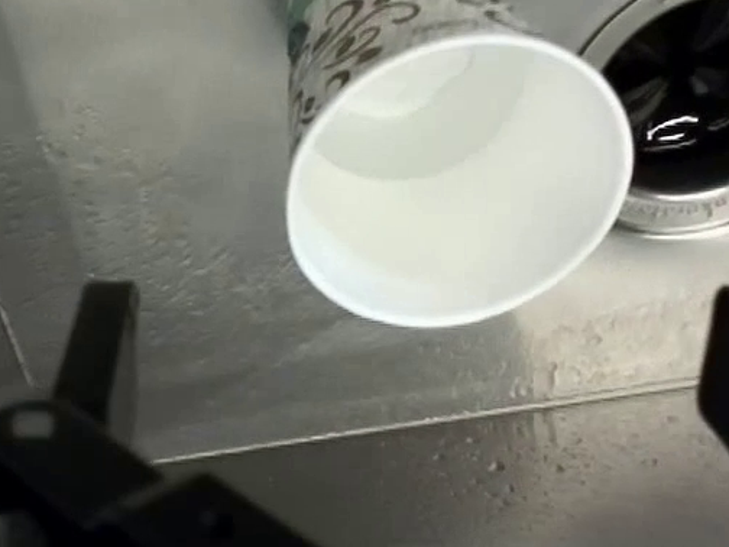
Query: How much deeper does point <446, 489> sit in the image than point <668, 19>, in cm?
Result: Roughly 12.0 cm
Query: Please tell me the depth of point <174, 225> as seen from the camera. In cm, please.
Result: Roughly 40.0 cm
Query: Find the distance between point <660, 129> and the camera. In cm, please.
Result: Roughly 41.7 cm
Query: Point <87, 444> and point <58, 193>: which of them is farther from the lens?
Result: Point <58, 193>
